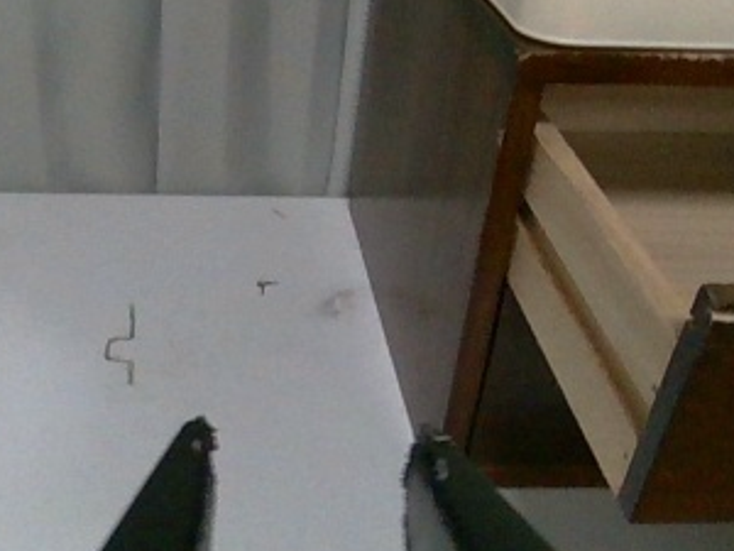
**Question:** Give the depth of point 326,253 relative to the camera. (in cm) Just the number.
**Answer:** 64.1

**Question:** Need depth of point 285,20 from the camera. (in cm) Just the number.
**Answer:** 61.2

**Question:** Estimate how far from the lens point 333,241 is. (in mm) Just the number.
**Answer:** 658

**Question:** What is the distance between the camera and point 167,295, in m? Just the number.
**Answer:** 0.581

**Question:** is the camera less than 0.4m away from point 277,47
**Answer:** No.

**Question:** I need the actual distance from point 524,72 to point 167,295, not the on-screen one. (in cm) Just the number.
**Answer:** 29.7

